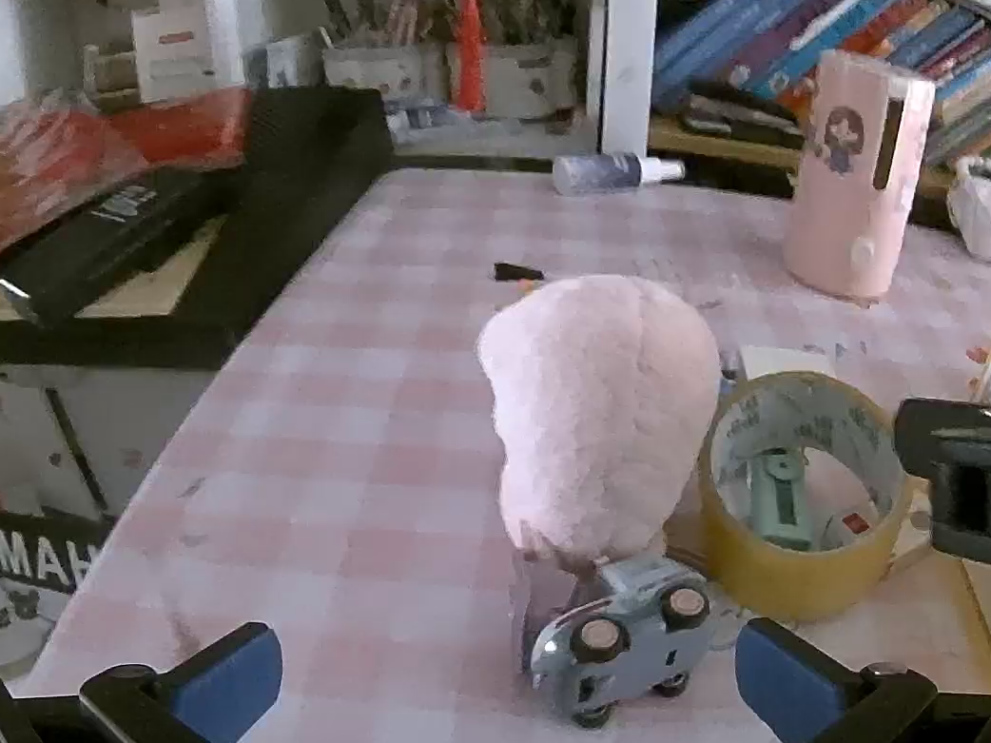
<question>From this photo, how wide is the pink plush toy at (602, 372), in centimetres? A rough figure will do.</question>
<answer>approx. 7 centimetres</answer>
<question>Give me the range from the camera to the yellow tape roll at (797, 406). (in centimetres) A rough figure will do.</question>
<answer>approx. 28 centimetres</answer>
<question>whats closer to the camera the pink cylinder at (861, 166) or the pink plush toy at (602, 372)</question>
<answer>the pink plush toy</answer>
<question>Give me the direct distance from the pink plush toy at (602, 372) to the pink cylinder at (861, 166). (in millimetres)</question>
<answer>approx. 299 millimetres</answer>
